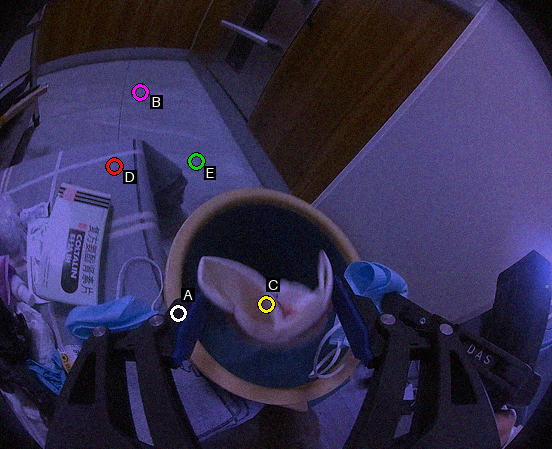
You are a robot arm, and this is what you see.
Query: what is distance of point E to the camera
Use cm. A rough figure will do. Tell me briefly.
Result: Depth: 62 cm.
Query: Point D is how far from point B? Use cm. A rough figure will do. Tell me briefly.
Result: My estimate is 83 cm.
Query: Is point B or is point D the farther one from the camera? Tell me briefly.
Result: Point B.
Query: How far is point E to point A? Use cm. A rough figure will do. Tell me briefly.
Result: I get 63 cm.
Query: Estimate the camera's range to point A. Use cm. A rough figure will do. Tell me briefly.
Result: It's about 8 cm away.
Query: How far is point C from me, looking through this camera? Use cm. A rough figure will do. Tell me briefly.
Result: Roughly 9 cm from the viewpoint.
